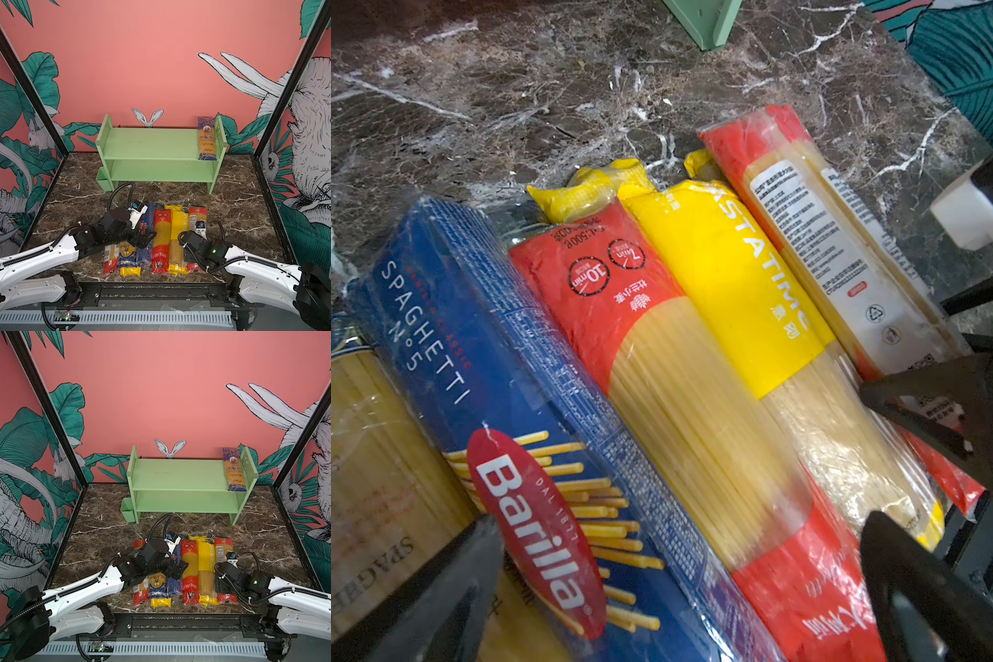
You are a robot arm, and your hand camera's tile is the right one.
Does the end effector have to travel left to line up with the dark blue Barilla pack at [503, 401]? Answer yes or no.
Yes.
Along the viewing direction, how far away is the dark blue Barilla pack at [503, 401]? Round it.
Roughly 15 centimeters from the viewpoint.
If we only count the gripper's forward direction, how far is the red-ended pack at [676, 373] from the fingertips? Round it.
9 centimeters or so.
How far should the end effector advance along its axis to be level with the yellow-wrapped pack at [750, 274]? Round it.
That'd be 16 centimeters.
